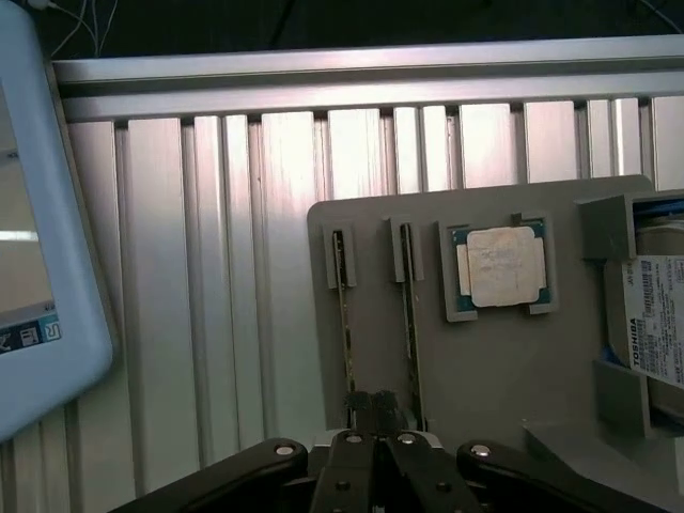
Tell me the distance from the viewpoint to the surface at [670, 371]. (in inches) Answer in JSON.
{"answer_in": 7.7}
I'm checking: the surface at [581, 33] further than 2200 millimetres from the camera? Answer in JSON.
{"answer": false}
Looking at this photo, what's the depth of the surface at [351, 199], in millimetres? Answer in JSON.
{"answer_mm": 247}
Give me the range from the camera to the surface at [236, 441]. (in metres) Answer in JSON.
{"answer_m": 0.251}
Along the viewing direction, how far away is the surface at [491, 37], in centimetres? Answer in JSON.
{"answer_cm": 107.6}
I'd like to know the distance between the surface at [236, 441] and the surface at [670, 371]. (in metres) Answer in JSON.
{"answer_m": 0.232}
